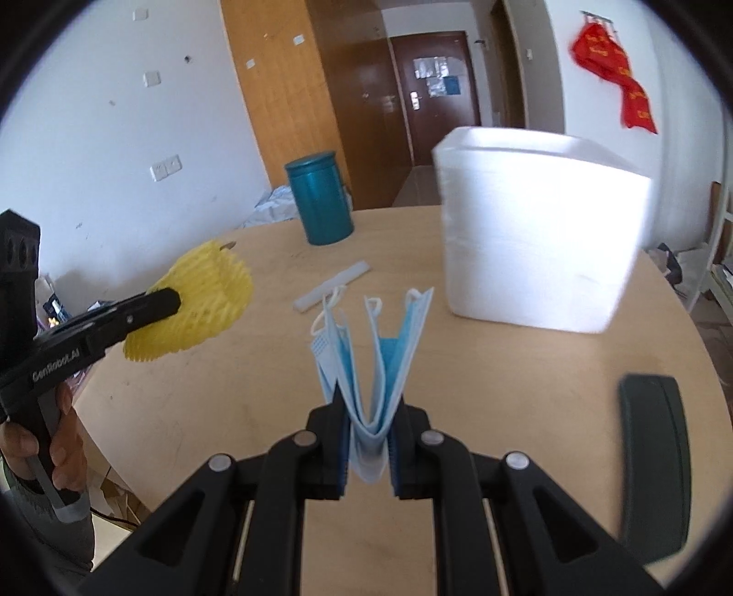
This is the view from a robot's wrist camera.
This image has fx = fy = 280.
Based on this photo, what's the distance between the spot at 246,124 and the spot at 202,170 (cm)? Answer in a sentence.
Taking depth into account, the spot at 246,124 and the spot at 202,170 are 50.5 centimetres apart.
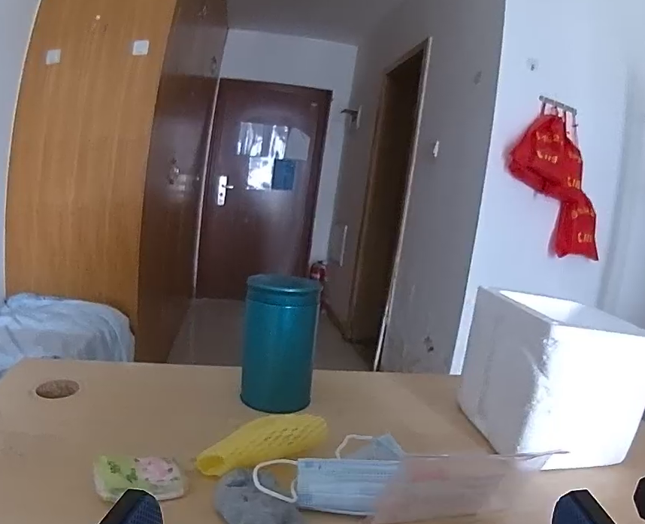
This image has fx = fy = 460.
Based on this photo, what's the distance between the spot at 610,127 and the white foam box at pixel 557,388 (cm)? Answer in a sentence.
Taking depth into account, the spot at 610,127 and the white foam box at pixel 557,388 are 189.8 centimetres apart.
